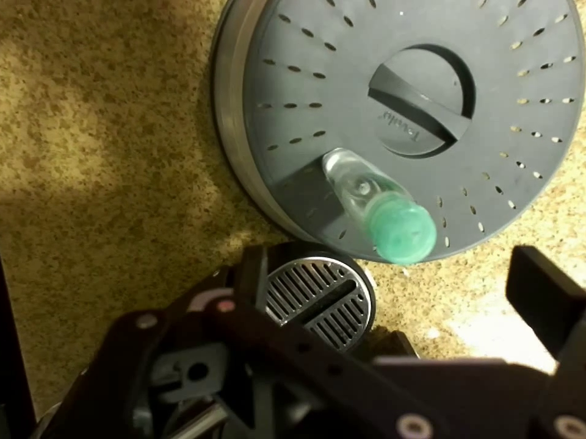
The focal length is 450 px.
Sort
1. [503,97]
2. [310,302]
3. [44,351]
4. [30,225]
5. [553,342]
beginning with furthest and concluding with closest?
1. [44,351]
2. [30,225]
3. [310,302]
4. [503,97]
5. [553,342]

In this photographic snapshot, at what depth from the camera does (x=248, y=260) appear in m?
0.145

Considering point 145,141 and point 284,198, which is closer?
point 284,198

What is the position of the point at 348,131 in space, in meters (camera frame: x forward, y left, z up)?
(0.266, -0.033, 0.053)

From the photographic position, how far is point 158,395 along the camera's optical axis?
0.358 ft

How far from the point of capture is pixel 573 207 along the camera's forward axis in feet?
1.256

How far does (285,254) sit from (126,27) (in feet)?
0.637

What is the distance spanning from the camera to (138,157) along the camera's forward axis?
0.342 m

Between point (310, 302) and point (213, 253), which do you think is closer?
point (310, 302)

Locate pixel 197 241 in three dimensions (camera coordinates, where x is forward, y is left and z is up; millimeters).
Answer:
(365, 77, -18)

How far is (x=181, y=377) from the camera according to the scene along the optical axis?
11.4 centimetres

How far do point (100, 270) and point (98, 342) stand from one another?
6.6 centimetres

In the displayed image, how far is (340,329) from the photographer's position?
0.333m

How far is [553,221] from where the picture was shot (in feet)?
1.263

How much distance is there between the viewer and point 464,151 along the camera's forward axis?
0.903 ft

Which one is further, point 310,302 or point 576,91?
point 310,302

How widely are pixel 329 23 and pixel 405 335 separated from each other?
25.6 cm

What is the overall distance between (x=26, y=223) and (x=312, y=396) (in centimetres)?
34.2

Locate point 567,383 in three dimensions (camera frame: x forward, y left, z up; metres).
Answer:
(0.079, -0.050, -0.030)

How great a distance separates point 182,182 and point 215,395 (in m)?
0.254

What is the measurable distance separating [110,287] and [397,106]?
26.7 centimetres

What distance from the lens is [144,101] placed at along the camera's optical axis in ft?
1.086

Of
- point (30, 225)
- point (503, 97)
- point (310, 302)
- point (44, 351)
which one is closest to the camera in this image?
point (503, 97)
